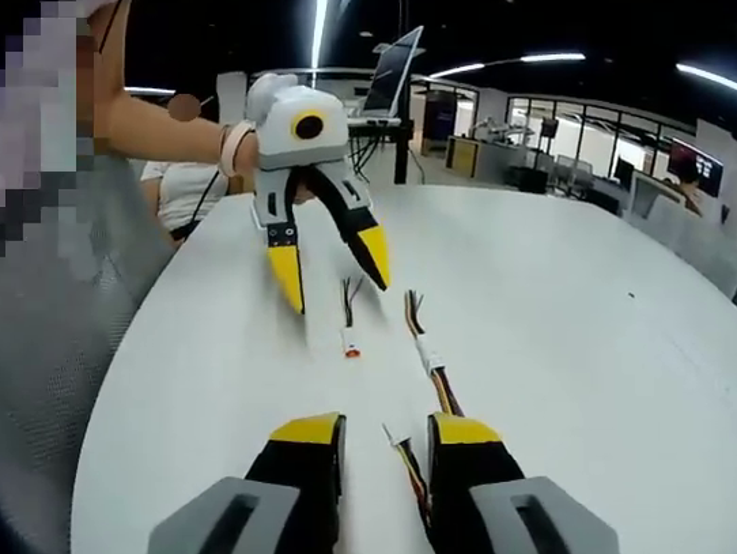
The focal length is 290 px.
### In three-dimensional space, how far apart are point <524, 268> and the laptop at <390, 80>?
0.542 metres.

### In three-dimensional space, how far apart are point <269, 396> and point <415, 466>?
0.096 metres.

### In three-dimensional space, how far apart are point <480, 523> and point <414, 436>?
0.102 metres.

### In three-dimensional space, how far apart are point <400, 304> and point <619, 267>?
0.414 metres.

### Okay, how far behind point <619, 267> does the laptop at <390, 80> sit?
0.219 metres.

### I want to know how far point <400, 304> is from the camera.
0.248 metres.

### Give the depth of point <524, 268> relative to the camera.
0.317 metres.

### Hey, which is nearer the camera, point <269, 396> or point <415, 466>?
Point <415, 466>.

